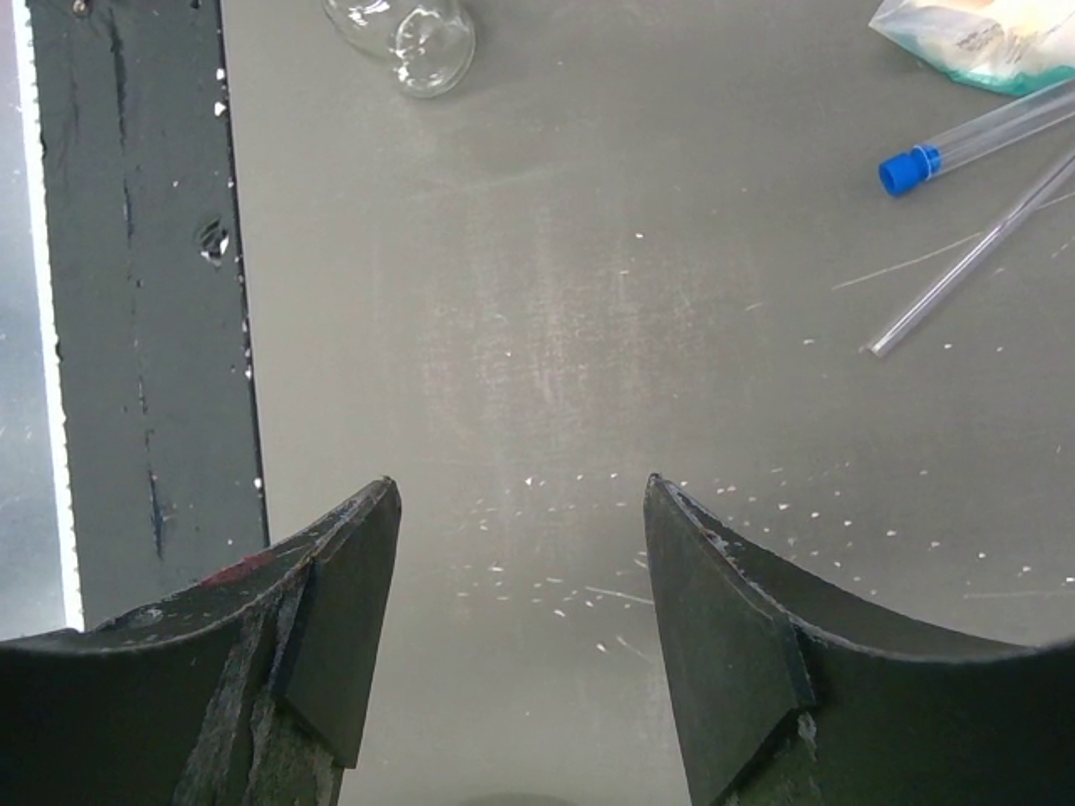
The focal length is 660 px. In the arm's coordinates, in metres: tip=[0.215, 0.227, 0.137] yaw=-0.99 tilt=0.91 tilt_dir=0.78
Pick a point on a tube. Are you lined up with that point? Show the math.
Tube: pixel (1047, 108)
Where the gripper would land if lowered straight down: (600, 461)
Offset right in the image ≈ 0.159 m
Offset up in the image ≈ 0.128 m
Image right, in the arm's axes = (cos(yaw), sin(yaw)) = (cos(-0.99), sin(-0.99)) = (0.549, -0.836)
Image up, in the arm's axes = (-sin(yaw), cos(yaw)) = (0.836, 0.549)
Move = offset right * image right + offset up * image up = 0.159 * (0.549, -0.836) + 0.128 * (0.836, 0.549) = (0.194, -0.063) m
Target = tip + move = (0.215, 0.227) + (0.194, -0.063) = (0.409, 0.164) m
Length of the move = sqrt(0.194^2 + (-0.063)^2) = 0.204 m
Lined up (within 0.02 m)? 0.204 >= 0.02, so no
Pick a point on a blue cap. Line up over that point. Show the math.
Blue cap: pixel (904, 172)
Where the gripper would land if lowered straight down: (600, 461)
Offset right in the image ≈ 0.111 m
Offset up in the image ≈ 0.105 m
Image right, in the arm's axes = (cos(yaw), sin(yaw)) = (cos(-0.99), sin(-0.99)) = (0.549, -0.836)
Image up, in the arm's axes = (-sin(yaw), cos(yaw)) = (0.836, 0.549)
Move = offset right * image right + offset up * image up = 0.111 * (0.549, -0.836) + 0.105 * (0.836, 0.549) = (0.149, -0.035) m
Target = tip + move = (0.215, 0.227) + (0.149, -0.035) = (0.364, 0.192) m
Length of the move = sqrt(0.149^2 + (-0.035)^2) = 0.153 m
Lined up to begin with (within 0.02 m)? 0.153 >= 0.02, so no
